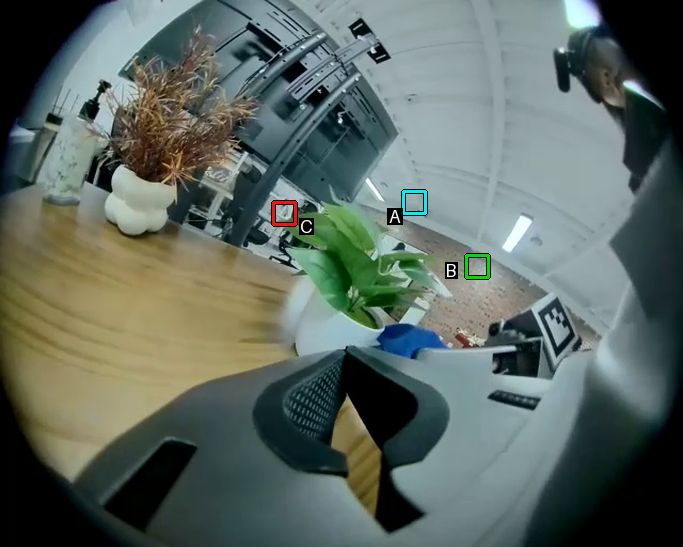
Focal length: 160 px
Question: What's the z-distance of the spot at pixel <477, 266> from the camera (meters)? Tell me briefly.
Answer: About 2.94 m.

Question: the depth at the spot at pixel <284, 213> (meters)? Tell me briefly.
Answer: Estimated at 2.95 m.

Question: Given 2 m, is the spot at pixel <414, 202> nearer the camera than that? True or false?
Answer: False

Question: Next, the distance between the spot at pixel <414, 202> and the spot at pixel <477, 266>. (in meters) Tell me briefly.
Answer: About 2.10 m.

